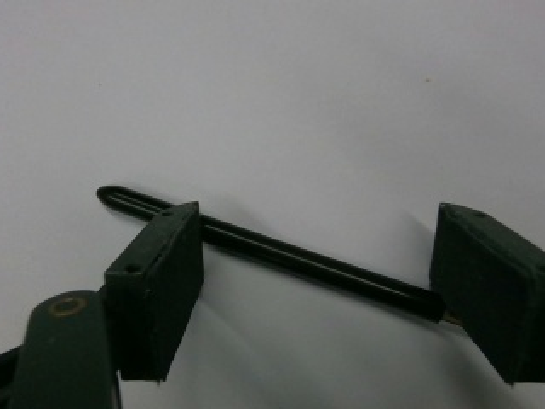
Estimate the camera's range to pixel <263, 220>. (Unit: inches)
4.3 inches

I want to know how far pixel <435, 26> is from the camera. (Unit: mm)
131 millimeters

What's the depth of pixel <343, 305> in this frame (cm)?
10.2 centimeters

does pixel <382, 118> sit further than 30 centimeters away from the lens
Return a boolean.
False

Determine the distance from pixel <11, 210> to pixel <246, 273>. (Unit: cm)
7.5 centimeters

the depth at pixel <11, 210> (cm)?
11.5 centimeters

